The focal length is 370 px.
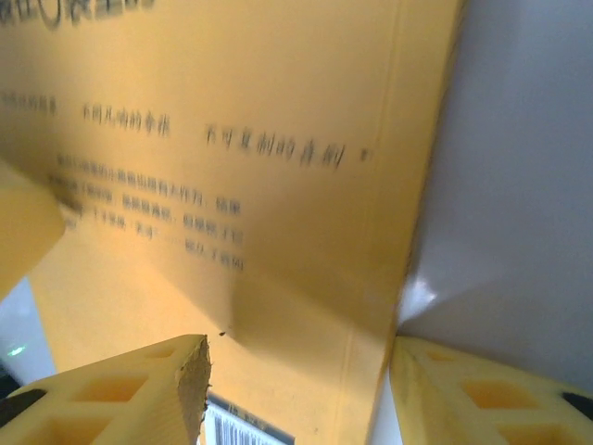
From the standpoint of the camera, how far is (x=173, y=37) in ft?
0.283

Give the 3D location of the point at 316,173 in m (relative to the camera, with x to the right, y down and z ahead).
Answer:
(0.005, -0.011, 0.080)

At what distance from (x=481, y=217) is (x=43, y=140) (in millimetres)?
139

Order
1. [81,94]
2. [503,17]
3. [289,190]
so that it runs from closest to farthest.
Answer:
[503,17] → [289,190] → [81,94]

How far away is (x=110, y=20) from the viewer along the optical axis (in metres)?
0.094

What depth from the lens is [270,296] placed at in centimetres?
9.9

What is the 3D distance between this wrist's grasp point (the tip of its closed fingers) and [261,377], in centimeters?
2.5

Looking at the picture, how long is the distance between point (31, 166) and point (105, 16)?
7.3cm

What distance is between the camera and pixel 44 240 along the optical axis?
0.110 m

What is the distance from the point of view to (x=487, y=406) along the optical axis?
71mm

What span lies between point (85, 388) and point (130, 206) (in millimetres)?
62

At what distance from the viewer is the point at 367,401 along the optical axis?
0.095m

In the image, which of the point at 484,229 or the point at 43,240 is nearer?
the point at 484,229

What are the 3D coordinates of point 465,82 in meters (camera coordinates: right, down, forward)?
(0.030, -0.024, 0.062)

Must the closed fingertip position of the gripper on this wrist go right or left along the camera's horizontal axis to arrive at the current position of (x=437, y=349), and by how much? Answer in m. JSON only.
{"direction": "right", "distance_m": 0.031}

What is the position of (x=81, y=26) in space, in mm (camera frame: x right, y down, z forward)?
(-59, -54, 99)

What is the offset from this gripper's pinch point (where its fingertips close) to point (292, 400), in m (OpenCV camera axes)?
(-0.002, 0.020, 0.015)

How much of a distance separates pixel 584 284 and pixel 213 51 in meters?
0.088

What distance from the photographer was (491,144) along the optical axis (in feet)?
0.210

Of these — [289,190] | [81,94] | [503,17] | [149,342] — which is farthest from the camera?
[149,342]

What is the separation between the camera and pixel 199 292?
113 millimetres

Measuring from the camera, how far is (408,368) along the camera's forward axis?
8.0 cm

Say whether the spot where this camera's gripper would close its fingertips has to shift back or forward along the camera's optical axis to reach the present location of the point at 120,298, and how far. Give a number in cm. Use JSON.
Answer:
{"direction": "forward", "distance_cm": 4.3}

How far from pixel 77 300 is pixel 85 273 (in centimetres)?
2.2

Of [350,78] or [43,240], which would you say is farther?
[43,240]
